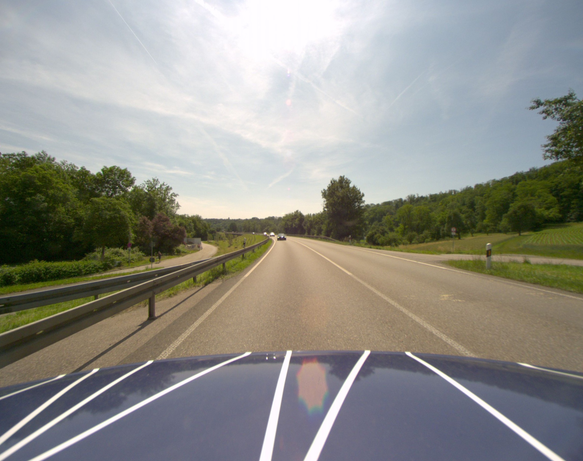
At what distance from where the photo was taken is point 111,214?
28075 millimetres

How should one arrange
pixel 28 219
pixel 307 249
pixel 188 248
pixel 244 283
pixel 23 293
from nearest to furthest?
pixel 244 283 < pixel 23 293 < pixel 307 249 < pixel 28 219 < pixel 188 248

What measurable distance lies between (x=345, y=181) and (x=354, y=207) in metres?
5.02

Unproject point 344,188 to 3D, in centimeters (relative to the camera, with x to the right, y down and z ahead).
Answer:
(839, -657, 3629)

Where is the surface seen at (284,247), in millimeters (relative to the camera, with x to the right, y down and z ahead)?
(-678, 1864, 25662)

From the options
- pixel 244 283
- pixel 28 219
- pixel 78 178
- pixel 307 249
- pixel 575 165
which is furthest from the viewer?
pixel 78 178

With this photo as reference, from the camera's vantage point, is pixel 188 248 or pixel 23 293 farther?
pixel 188 248

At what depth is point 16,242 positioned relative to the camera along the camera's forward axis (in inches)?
1266

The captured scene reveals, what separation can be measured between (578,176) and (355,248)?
13.0m

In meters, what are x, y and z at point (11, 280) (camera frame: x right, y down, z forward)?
(-21.98, 3.98, 18.06)

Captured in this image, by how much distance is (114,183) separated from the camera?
1935 inches

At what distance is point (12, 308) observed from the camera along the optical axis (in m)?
4.32

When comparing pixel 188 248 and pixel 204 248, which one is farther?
pixel 204 248

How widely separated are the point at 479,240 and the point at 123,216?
80.2 meters

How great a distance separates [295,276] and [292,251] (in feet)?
35.2

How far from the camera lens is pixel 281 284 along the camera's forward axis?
24.4ft

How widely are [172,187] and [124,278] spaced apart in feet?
205

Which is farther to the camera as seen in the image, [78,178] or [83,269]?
[78,178]

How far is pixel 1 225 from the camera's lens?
31343mm

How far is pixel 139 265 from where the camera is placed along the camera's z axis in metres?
30.5

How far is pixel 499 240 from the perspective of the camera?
63123mm

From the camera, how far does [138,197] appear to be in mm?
60360

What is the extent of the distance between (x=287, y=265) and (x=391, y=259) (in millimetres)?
5945
